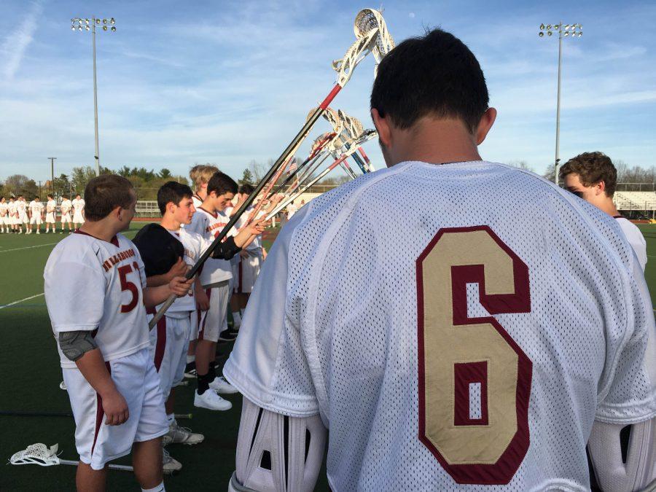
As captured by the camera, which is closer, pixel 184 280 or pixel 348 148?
pixel 184 280

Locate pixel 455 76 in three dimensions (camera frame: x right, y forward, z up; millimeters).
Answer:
(278, 1091, 369)

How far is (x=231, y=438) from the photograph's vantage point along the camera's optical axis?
14.0 ft

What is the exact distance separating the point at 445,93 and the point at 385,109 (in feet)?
0.45

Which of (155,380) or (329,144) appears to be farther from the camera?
(329,144)

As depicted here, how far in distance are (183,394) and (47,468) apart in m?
1.72

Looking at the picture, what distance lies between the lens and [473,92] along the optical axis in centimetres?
111

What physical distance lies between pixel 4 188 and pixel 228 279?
75.4m

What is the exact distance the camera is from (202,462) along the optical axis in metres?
3.84

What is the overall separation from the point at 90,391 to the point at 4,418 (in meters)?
2.60

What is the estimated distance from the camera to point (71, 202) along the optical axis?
3119cm

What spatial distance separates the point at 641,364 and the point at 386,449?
571 mm

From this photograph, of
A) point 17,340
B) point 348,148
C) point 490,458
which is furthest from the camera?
point 348,148

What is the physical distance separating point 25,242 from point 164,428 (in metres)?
22.5

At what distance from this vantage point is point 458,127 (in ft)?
3.60

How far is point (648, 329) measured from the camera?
1.04 metres

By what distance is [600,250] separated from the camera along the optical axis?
3.28ft

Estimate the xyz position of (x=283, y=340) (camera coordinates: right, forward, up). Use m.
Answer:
(-0.09, 1.03, -0.19)

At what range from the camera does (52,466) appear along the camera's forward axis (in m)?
3.68

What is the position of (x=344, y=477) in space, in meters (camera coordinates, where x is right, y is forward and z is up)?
(0.03, 1.07, -0.49)

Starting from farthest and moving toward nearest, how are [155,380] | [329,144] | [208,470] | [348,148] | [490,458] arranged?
[348,148], [329,144], [208,470], [155,380], [490,458]

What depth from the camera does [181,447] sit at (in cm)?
409
